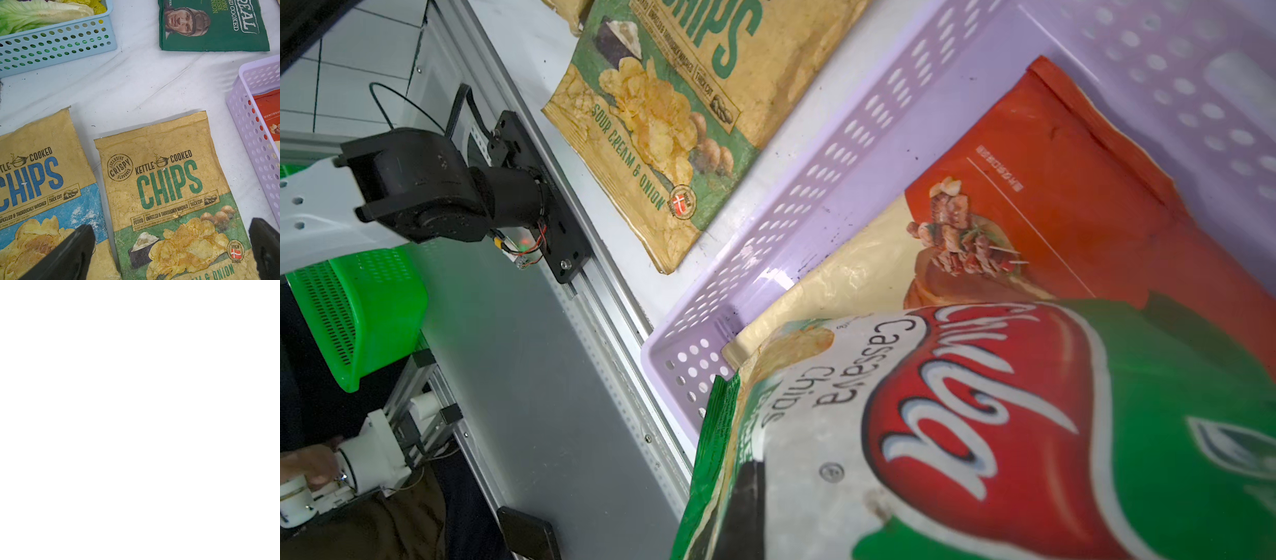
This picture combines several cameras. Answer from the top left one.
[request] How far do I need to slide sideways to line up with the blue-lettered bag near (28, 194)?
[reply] left: 22.1 centimetres
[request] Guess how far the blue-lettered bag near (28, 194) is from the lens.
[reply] 26.1 centimetres
